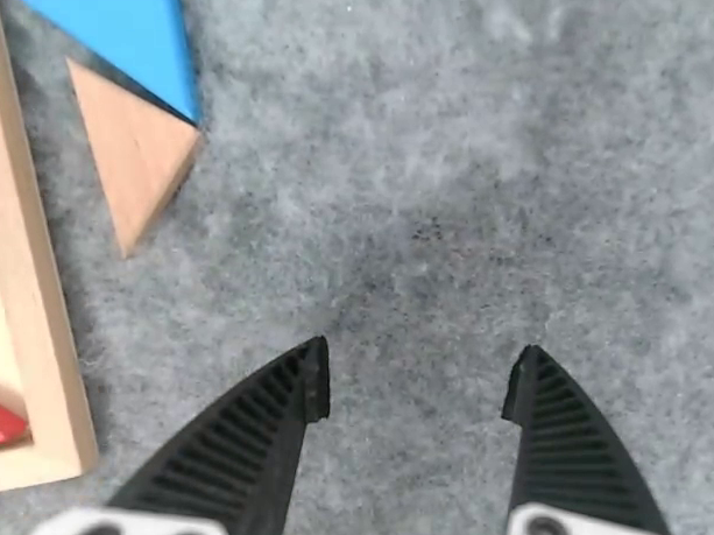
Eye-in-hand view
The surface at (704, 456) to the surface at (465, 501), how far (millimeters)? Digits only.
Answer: 67
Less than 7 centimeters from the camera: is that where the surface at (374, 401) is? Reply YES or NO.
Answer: NO
